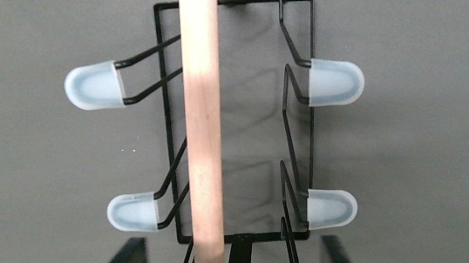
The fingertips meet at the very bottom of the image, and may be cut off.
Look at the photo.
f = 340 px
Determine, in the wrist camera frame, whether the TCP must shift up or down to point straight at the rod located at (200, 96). up
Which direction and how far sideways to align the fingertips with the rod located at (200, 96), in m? left by 0.010m
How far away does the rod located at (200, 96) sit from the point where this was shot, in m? about 0.125m
